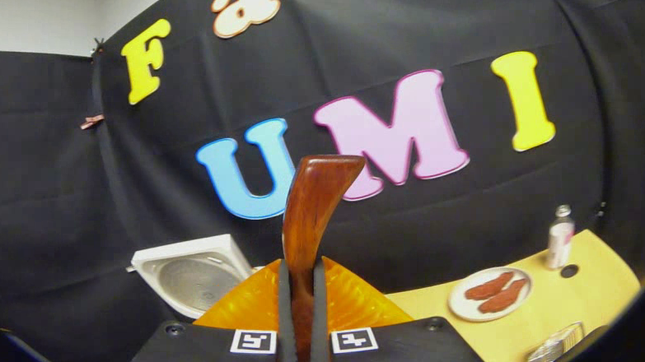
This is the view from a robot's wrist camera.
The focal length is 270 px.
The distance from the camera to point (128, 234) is 86.1 centimetres.
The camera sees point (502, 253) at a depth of 65.5 centimetres.
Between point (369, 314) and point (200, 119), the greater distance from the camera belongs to point (200, 119).
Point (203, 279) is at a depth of 44.2 centimetres.
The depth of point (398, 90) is 64.5 centimetres.
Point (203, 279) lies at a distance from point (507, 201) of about 78.8 centimetres.
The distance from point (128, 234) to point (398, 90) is 115.5 centimetres.
